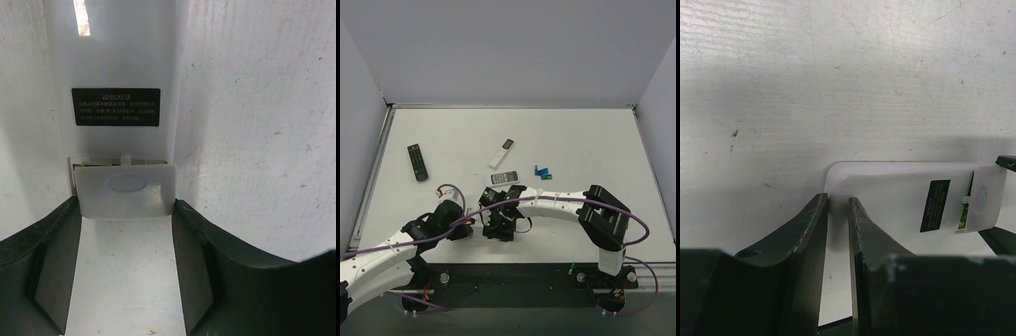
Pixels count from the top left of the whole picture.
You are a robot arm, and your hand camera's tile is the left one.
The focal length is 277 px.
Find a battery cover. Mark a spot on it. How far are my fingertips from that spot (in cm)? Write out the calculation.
Where the fingertips would meet: pixel (126, 201), depth ≈ 14.9 cm
Battery cover: pixel (126, 191), depth ≈ 13.3 cm
Ahead = object depth - fingertip depth = 13.3 - 14.9 = -1.6 cm
Right of the fingertips ≈ 0.0 cm
Down from the fingertips ≈ -0.7 cm
Straight-line distance = sqrt(ahead^2 + right^2 + down^2) = sqrt((-1.6)^2 + 0.0^2 + (-0.7)^2) = 1.7 cm
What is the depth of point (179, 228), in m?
0.116
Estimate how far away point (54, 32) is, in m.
0.103
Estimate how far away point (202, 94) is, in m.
0.130
